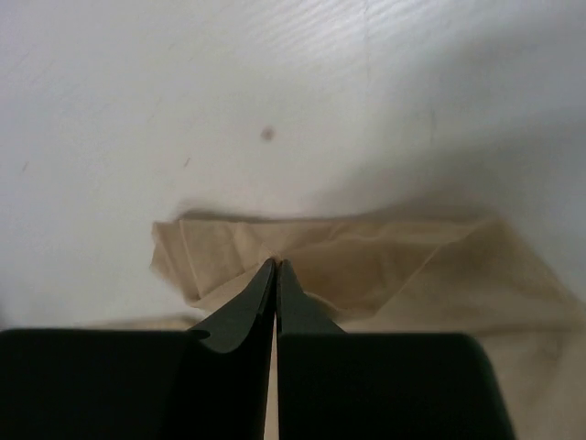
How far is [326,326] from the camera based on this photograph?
8.2cm

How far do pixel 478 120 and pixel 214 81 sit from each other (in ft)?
0.421

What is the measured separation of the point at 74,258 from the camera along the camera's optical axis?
1.055 feet

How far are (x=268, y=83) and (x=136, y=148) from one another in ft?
0.347

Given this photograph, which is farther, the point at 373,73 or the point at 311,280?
the point at 311,280

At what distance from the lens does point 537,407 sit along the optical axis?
191 millimetres

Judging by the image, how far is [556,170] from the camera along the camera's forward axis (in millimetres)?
144

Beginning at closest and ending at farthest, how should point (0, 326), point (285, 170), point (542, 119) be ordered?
point (542, 119), point (285, 170), point (0, 326)

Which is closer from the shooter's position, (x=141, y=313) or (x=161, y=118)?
(x=161, y=118)

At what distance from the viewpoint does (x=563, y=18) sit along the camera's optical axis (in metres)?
0.123

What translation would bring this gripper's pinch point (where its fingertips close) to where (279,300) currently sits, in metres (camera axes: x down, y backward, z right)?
(0.004, 0.051, 0.003)

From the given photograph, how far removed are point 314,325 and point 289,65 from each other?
130 millimetres

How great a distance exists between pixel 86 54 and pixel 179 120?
71 mm

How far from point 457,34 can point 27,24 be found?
0.815ft

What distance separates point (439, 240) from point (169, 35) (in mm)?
172

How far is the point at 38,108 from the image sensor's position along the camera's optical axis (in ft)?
0.823

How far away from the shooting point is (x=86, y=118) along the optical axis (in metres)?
0.236

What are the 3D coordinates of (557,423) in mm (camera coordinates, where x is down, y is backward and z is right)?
(107, -192, 143)

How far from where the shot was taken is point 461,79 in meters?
0.143

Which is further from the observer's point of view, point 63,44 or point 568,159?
point 63,44

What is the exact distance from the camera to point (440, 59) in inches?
5.61

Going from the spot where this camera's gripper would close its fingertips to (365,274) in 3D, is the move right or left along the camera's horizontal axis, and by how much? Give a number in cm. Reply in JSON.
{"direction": "right", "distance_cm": 4.5}

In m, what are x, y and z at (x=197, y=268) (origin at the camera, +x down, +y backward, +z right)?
(0.029, -0.242, -0.065)

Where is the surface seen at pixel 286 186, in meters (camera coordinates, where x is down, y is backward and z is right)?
(-0.021, -0.198, -0.004)

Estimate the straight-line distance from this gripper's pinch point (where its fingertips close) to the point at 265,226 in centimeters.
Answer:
6.1

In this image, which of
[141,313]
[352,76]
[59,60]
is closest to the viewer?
[352,76]

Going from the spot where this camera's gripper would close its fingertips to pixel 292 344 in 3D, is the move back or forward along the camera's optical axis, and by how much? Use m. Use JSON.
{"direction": "back", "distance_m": 0.117}
